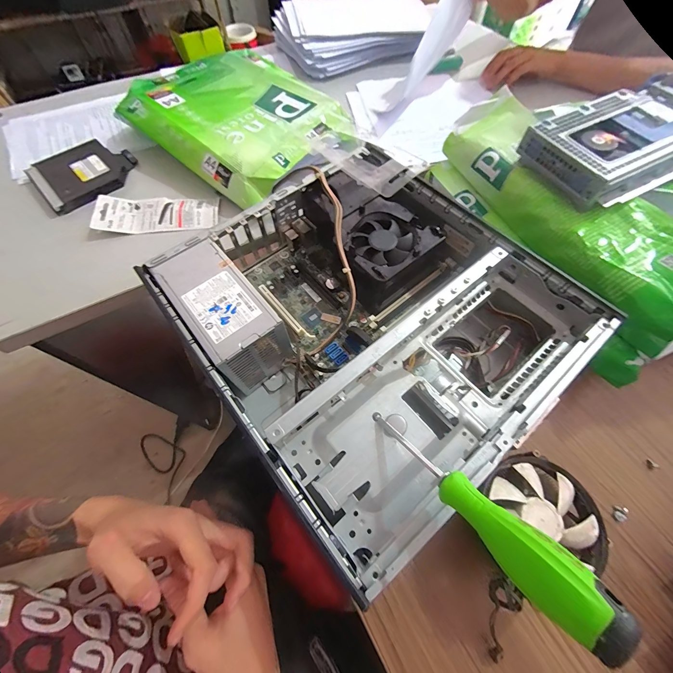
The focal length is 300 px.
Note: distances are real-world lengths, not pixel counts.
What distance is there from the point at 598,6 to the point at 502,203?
2.933 feet

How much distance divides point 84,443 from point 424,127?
1491 mm

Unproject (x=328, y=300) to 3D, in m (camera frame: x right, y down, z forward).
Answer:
(-0.011, -0.049, 0.402)

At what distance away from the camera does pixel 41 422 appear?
3.654ft

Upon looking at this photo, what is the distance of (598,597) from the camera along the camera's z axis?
0.421ft

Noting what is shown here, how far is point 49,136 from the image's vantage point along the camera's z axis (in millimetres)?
575

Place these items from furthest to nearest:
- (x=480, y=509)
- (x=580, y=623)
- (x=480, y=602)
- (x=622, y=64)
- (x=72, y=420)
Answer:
(x=72, y=420)
(x=622, y=64)
(x=480, y=602)
(x=480, y=509)
(x=580, y=623)

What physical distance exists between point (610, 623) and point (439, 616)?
195mm

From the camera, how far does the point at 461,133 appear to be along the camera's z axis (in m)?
0.430

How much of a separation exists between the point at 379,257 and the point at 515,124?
0.271 meters

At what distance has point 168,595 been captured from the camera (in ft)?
0.837

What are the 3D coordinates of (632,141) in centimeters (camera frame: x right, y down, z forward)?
(34.0, -22.4, 34.2)

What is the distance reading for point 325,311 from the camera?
0.395 meters

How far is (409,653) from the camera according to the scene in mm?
256

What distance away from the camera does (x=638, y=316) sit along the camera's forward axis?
0.300 meters

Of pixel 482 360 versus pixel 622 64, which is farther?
pixel 622 64

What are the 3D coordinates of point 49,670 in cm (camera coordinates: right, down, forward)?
(-19.3, 22.5, 20.1)

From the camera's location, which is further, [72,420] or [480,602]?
[72,420]

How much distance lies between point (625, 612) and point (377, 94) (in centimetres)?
84.0

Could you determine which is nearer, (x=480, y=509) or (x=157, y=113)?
(x=480, y=509)

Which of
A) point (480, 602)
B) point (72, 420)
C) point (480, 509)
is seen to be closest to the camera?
point (480, 509)

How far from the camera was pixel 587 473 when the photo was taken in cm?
31.8

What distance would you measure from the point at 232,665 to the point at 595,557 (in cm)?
30.6
